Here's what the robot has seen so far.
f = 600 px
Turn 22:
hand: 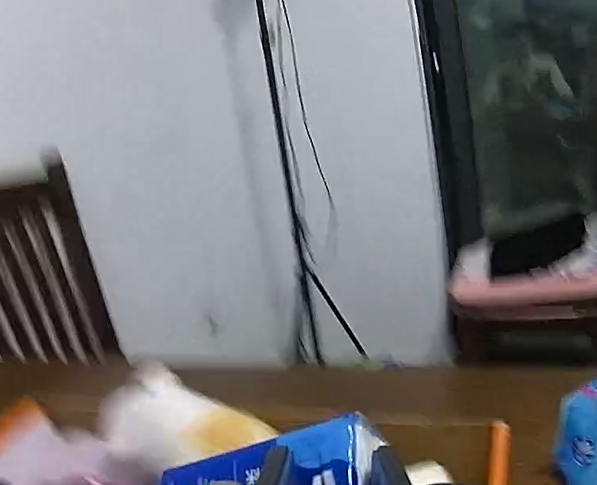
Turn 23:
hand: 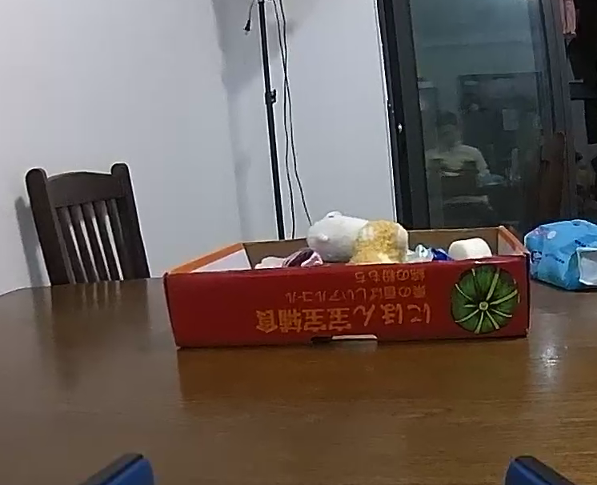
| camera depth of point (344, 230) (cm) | 68 |
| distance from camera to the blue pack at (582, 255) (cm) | 61 |
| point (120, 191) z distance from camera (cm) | 145 |
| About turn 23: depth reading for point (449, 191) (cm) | 224 |
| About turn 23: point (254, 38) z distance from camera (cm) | 219 |
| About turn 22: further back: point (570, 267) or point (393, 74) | point (393, 74) |
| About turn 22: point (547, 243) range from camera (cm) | 141 |
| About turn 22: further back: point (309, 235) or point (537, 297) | point (309, 235) |
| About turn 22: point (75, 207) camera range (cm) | 123 |
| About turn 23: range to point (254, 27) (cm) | 215 |
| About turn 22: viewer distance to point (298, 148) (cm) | 179 |
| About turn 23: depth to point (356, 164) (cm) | 216 |
